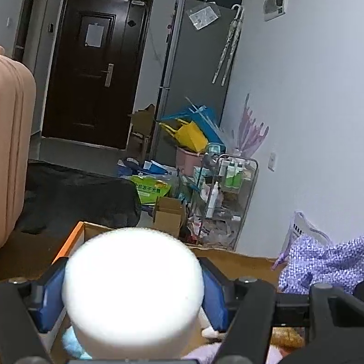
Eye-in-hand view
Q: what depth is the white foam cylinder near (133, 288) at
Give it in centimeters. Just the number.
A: 11.5
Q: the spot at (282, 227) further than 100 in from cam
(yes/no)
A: No
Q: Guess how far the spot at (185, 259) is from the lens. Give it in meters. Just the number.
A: 0.129
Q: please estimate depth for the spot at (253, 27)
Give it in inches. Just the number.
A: 93.6
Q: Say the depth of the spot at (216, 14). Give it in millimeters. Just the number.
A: 2669
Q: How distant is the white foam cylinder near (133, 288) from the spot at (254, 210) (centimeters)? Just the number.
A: 187.6
